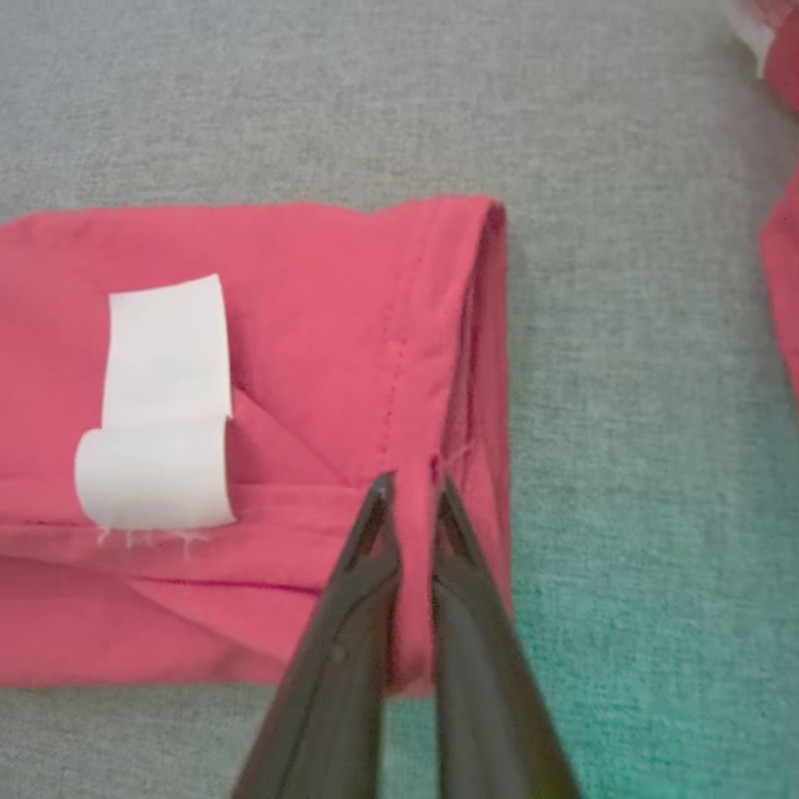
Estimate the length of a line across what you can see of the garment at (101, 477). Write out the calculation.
Actual size ~ 12.0 cm
Endpoints: (101, 210), (101, 681)
Size in pixels = 681 - 210 = 471 px
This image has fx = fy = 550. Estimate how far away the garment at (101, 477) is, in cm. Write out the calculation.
Depth = focal length * actual size / size in pixels = 550 * 12.0 / 471 = 14.0 cm
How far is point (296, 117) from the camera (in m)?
0.157
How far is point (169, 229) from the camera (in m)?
0.142
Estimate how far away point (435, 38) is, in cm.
15.6
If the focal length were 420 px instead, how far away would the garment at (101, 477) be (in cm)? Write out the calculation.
Depth = focal length * actual size / size in pixels = 420 * 12.0 / 471 = 10.7 cm
